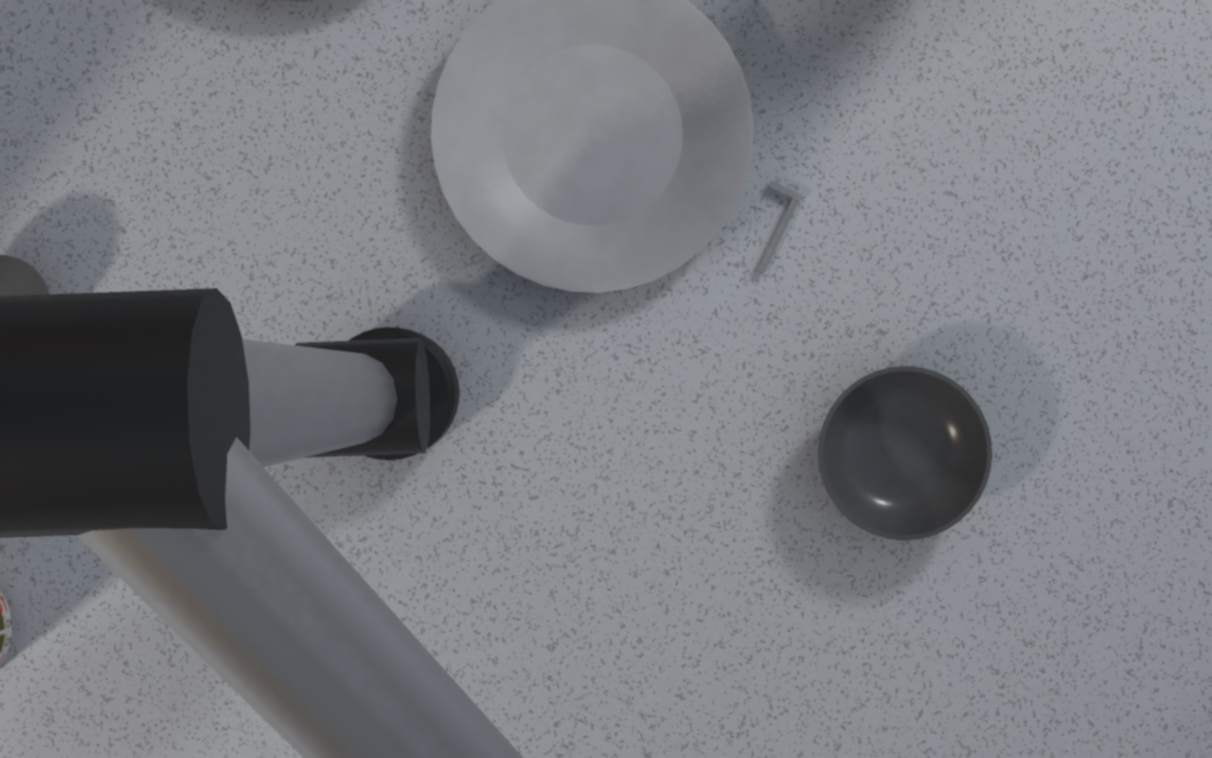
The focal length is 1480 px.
estimated 3D distance, the hex key seen at [780, 225] to the bowl seen at [904, 453]:
16.1 cm.
line length the surface at [442, 644] to the plate seen at [592, 137]:
32.9 cm.
camera depth of the hex key seen at [780, 225]:
91.7 cm.
